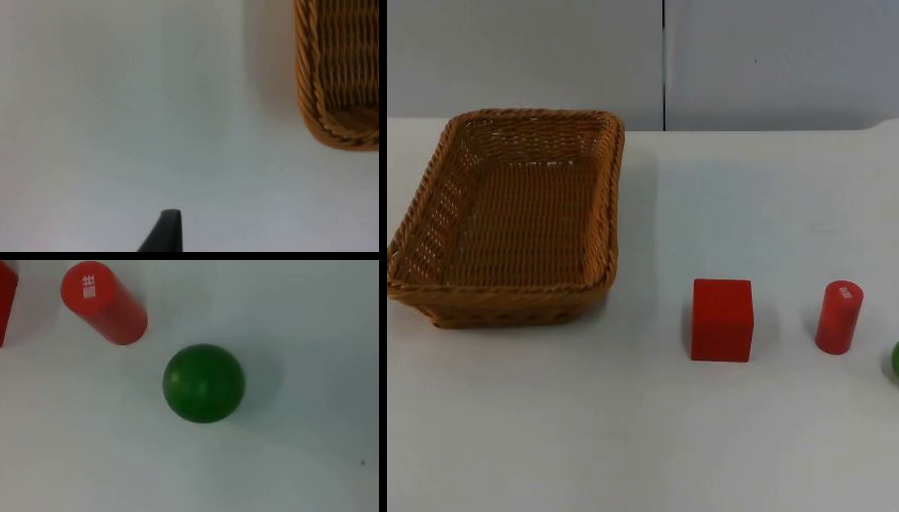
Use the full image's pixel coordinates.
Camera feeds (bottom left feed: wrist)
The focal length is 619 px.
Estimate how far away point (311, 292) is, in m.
0.364
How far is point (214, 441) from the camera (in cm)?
35.0
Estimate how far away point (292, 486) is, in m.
0.340
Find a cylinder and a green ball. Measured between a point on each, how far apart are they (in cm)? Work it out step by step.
Cylinder: at (104, 303), depth: about 31.2 cm
Green ball: at (204, 382), depth: about 31.9 cm
Gap across the image: about 6.3 cm
Depth gap = 31.9 - 31.2 = 0.7 cm
Straight-line distance = sqrt(gap across the image^2 + depth gap^2) = sqrt(6.3^2 + 0.7^2) = 6.3 cm
